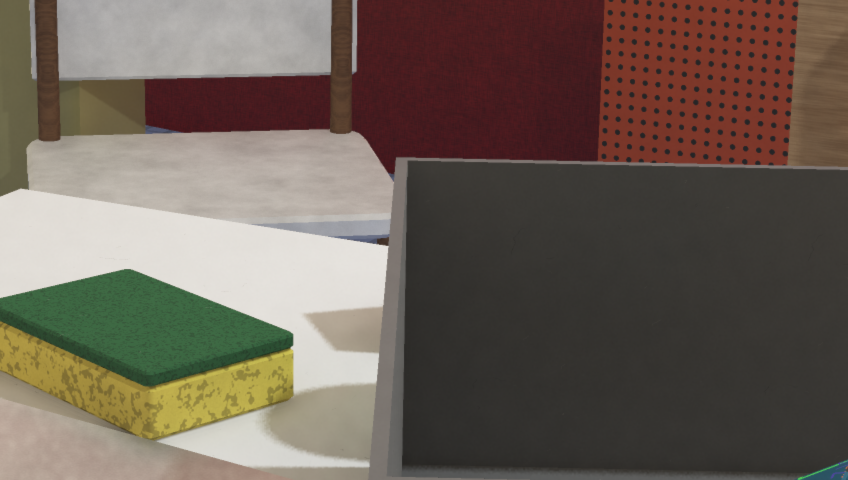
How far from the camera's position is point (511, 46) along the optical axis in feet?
14.10

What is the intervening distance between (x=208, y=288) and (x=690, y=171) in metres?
0.32

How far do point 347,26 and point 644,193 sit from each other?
2125 millimetres

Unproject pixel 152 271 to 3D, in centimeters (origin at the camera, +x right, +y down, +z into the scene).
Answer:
(-12.9, 1.5, 106.5)

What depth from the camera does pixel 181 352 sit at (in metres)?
0.87

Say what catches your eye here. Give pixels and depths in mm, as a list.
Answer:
- sponge (144, 353): 868 mm

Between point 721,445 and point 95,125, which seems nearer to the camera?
point 721,445

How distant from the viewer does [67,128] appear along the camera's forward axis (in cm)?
292.1

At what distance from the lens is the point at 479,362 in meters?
0.82

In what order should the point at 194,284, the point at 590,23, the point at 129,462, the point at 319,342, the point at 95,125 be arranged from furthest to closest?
the point at 590,23
the point at 95,125
the point at 194,284
the point at 319,342
the point at 129,462

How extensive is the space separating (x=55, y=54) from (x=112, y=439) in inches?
81.68

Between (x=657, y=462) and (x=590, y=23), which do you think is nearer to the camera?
(x=657, y=462)

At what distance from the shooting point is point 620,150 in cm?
382.3

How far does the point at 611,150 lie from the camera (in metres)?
3.83

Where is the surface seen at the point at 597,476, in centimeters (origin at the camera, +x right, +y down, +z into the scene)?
(6.4, 8.7, 82.5)

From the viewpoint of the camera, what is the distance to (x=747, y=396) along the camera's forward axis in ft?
2.70

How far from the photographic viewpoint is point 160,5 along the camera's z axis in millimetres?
2863

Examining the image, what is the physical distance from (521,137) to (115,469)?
355.7 cm
